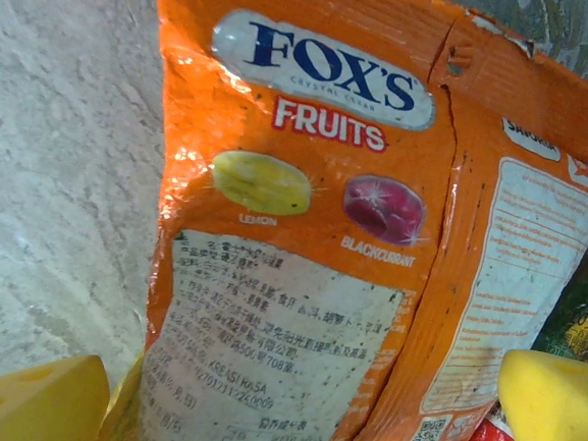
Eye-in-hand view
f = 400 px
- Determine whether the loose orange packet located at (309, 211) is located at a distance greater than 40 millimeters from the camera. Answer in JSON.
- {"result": true}
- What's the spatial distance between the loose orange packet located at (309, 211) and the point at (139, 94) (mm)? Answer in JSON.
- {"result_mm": 59}
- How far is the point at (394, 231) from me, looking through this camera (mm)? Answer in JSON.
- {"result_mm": 72}
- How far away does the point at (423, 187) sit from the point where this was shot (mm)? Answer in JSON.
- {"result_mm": 75}
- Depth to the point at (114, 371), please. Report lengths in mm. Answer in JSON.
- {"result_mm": 115}
